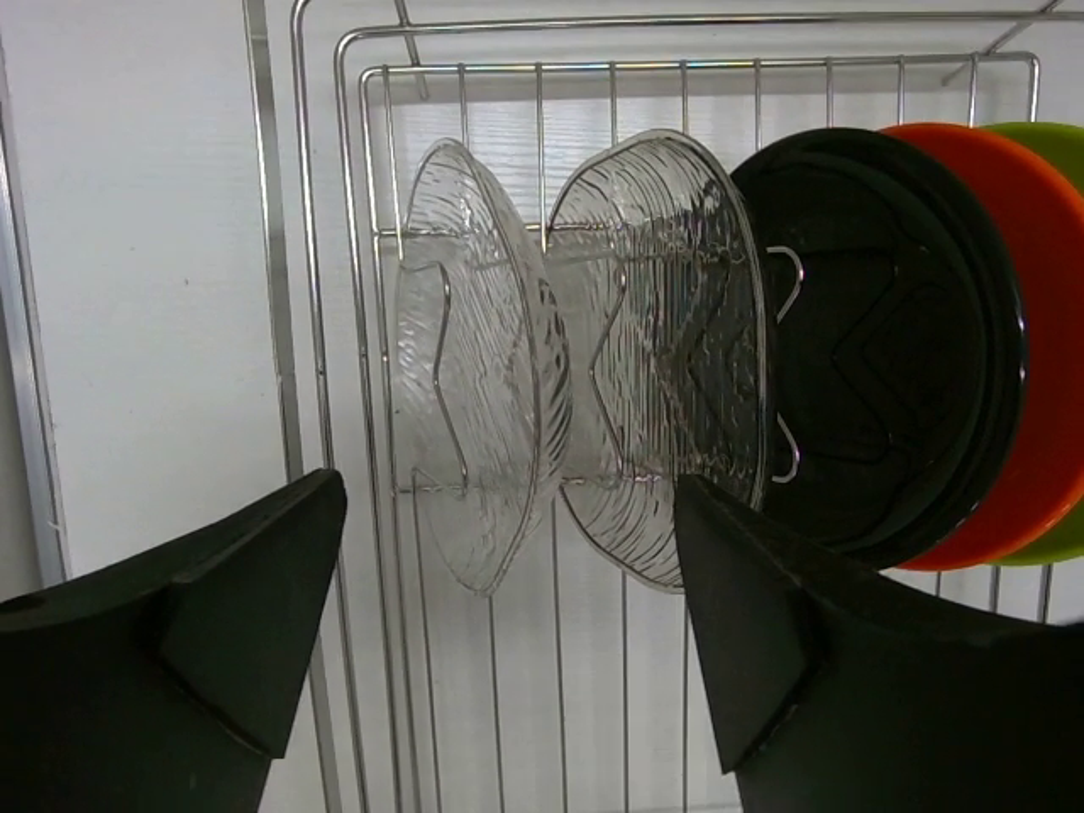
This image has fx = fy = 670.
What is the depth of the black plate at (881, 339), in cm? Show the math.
Physical size ≈ 12.9 cm
Edges: (867, 131), (908, 559)
Size in the image = √((908 − 867)² + (559 − 131)²) = 430 px
Distance from the camera = focal length × physical size ÷ size in the image = 670 × 12.9 ÷ 430 = 20.1 cm
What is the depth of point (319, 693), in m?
0.328
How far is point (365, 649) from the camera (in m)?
0.325
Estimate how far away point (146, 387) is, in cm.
30.0
